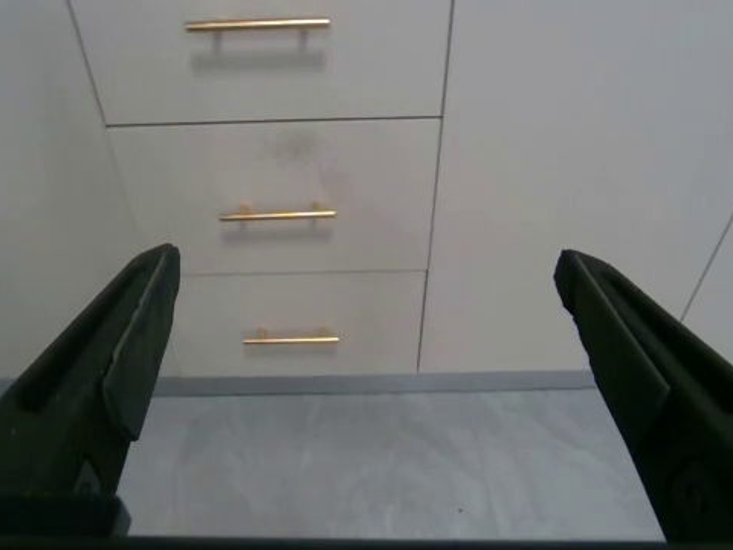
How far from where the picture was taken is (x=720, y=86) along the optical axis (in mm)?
613

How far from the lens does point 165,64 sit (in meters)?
0.544

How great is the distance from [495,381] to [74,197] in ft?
2.457

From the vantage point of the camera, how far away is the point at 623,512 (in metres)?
0.753

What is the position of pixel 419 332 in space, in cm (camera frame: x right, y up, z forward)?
(8.4, -9.4, 82.9)

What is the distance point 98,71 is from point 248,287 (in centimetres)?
34.7

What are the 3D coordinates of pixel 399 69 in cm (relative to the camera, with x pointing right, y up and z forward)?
(3.6, 23.4, 56.9)

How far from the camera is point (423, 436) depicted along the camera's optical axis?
0.849m

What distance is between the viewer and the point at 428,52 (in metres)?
0.560

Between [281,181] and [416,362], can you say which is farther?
[416,362]

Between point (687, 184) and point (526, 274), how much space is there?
0.238 metres

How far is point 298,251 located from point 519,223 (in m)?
0.314

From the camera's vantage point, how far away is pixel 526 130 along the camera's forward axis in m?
0.628

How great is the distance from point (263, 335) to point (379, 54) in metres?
0.469

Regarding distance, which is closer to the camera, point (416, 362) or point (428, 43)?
point (428, 43)

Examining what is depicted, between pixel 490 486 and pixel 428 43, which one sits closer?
pixel 428 43

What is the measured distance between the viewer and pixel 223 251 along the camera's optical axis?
0.706 metres

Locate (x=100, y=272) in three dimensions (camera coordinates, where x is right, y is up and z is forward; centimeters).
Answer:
(-39.7, 0.4, 71.8)

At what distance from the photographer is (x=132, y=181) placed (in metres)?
0.628

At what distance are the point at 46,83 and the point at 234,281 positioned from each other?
34.6 cm

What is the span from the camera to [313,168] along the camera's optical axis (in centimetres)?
63.8
